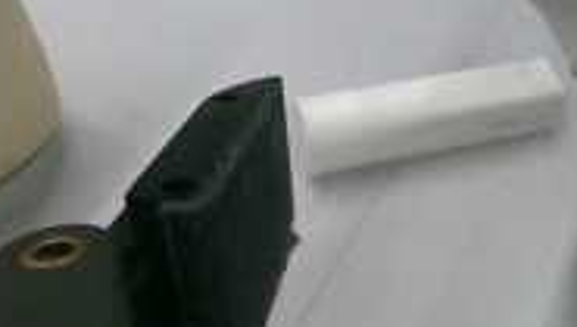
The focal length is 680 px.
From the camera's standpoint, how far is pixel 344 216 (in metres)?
0.210

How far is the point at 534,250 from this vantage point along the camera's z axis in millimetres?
198

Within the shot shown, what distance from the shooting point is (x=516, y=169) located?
0.218 meters

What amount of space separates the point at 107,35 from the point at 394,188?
0.404 ft

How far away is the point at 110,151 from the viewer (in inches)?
9.14

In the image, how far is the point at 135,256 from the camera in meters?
0.087

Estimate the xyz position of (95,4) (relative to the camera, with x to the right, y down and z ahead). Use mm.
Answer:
(-71, -60, 278)

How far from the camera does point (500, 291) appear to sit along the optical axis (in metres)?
0.190

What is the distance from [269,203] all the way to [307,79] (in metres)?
0.149

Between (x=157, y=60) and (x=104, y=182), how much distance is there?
0.179ft

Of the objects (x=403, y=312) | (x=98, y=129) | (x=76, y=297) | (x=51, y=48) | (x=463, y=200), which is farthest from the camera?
(x=51, y=48)

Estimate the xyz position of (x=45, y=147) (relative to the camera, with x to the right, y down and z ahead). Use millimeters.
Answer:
(-75, -4, 234)

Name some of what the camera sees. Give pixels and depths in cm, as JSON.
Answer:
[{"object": "short white cap", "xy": [431, 113], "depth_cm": 20.8}]

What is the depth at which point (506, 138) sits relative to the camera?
0.741 ft

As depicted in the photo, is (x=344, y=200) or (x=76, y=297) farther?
(x=344, y=200)

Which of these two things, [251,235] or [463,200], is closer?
[251,235]

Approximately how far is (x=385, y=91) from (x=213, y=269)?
139mm

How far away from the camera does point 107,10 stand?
0.275 meters
